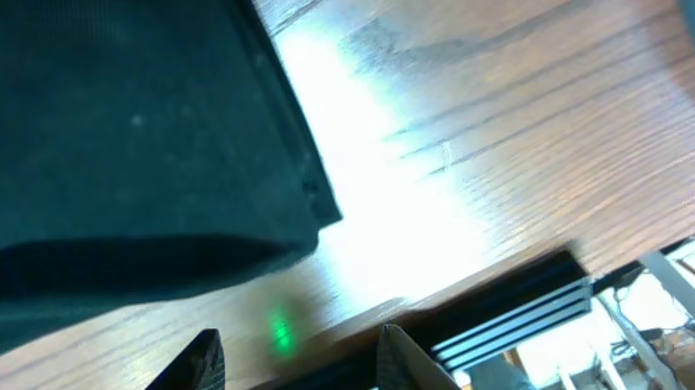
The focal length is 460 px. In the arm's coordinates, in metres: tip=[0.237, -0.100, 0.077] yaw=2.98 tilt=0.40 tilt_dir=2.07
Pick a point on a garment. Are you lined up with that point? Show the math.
Garment: at (92, 178)
Spot straight below the gripper: (235, 128)
Error right in the image ≈ -0.052 m
Error up in the image ≈ -0.014 m
Image right, in the arm's axes = (cos(yaw), sin(yaw)) = (cos(2.98), sin(2.98)) = (-0.987, 0.161)
Image up, in the arm's axes = (-sin(yaw), cos(yaw)) = (-0.161, -0.987)
Move = error right × image right + error up × image up = -0.052 × (-0.987, 0.161) + (-0.014) × (-0.161, -0.987) = (0.054, 0.005) m
Target = tip + move = (0.237, -0.100) + (0.054, 0.005) = (0.291, -0.095) m
Distance to move = √(0.054² + 0.005²) = 0.054 m
Lined up (within 0.02 m)? 0.054 ≥ 0.02, so no
